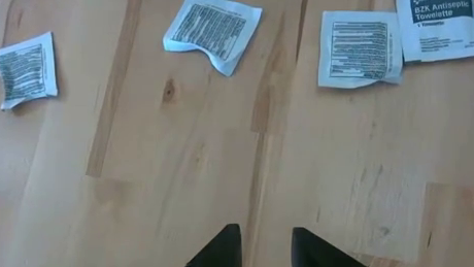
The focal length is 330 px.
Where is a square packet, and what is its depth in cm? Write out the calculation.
Pixel: (361, 61)
Edge pixels: (320, 49), (401, 49)
Size in the image = 401 - 320 = 81 px
True size ~ 5.0 cm
Distance = focal length * true size / size in the image = 330 * 5.0 / 81 = 20.4 cm
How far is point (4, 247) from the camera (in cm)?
23.2
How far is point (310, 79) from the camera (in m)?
0.22
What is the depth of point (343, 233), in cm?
19.9
